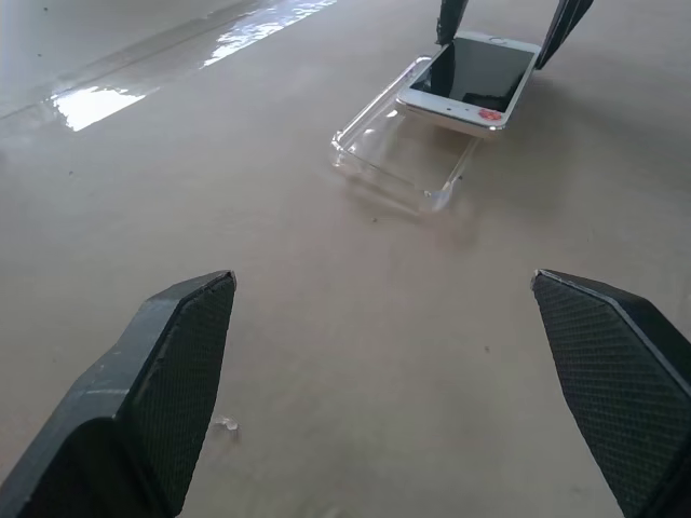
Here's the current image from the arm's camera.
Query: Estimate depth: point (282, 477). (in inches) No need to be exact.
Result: 4 in
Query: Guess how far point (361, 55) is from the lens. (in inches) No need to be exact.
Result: 11 in
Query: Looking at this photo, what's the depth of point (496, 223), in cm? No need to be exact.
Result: 18 cm
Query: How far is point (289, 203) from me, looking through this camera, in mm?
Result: 192 mm
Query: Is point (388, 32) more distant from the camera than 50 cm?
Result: No
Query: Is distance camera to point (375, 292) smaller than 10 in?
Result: Yes
